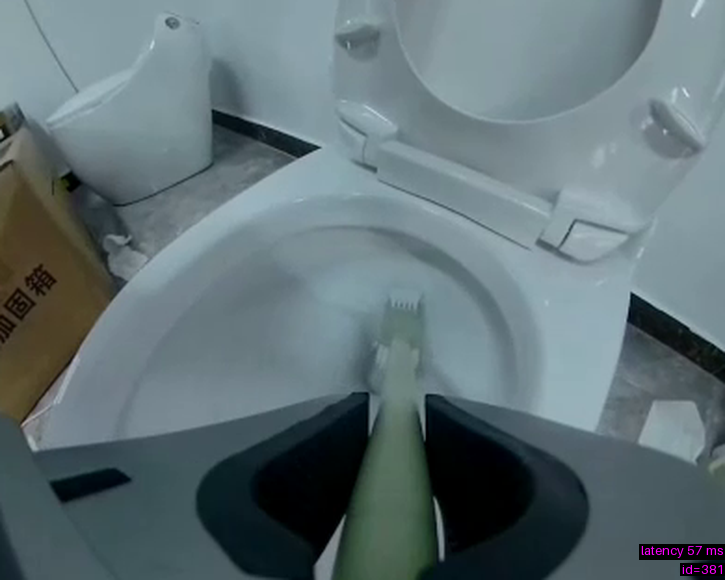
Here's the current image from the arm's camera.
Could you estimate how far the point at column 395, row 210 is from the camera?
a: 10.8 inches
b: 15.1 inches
a
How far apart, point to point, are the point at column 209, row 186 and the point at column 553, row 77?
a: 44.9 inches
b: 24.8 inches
a
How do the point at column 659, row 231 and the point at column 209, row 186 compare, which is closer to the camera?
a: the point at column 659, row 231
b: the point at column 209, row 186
a
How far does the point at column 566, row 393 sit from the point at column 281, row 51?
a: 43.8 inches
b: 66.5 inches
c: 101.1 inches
a
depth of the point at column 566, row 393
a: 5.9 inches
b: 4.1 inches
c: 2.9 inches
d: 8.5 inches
a
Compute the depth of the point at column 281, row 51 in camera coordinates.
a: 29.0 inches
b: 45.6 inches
a
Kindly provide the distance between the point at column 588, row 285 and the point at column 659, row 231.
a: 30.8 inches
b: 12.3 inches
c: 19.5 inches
c
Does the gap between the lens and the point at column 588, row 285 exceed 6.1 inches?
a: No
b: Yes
b
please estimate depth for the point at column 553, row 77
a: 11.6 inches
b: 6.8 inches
b
